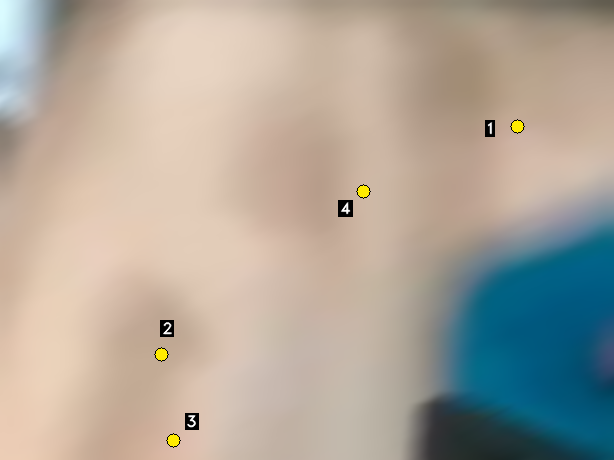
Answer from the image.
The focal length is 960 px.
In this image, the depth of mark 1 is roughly 40.8 cm.
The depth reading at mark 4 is 37.7 cm.
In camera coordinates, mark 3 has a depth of 30.1 cm.
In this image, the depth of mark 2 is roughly 32.0 cm.
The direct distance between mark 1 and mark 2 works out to 17.4 cm.
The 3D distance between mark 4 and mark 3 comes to 12.6 cm.
